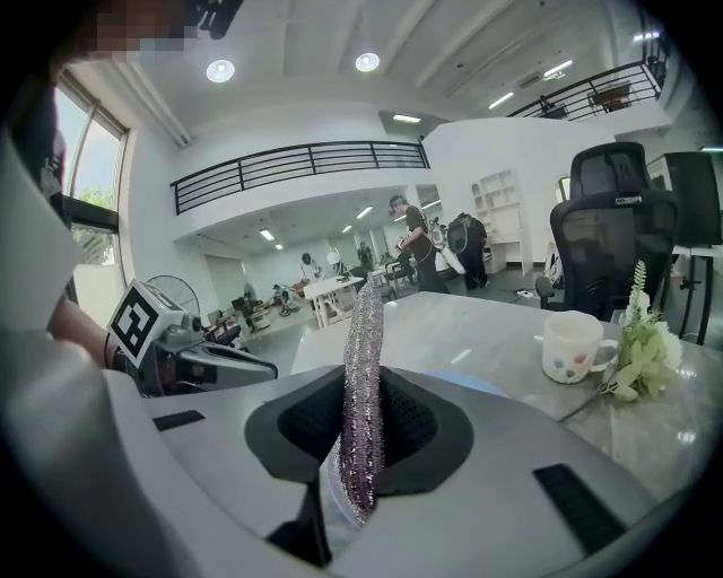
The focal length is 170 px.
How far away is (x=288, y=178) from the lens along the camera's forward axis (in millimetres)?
2960

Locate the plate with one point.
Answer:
(480, 386)

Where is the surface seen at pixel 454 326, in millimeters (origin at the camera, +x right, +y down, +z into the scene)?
(262, 127, 456)

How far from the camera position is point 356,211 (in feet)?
14.502

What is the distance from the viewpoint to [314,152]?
3052 mm

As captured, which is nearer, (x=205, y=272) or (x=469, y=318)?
(x=469, y=318)

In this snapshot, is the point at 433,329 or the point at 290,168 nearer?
the point at 433,329

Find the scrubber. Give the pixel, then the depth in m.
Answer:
(365, 362), 0.094 m

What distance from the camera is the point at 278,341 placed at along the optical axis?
3012 millimetres

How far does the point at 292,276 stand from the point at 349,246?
6.261 feet

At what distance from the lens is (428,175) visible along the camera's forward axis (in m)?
3.877

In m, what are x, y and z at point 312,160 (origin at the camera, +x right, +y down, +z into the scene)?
(-1.088, -2.564, 3.053)

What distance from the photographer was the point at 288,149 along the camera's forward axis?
9.347 feet

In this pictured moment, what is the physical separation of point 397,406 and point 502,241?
12.256ft

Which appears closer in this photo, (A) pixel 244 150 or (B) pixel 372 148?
(A) pixel 244 150

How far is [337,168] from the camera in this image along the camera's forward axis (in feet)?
10.760

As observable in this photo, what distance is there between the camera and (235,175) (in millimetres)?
2598

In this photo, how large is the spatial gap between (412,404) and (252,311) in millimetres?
5517

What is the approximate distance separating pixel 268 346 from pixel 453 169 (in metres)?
5.428
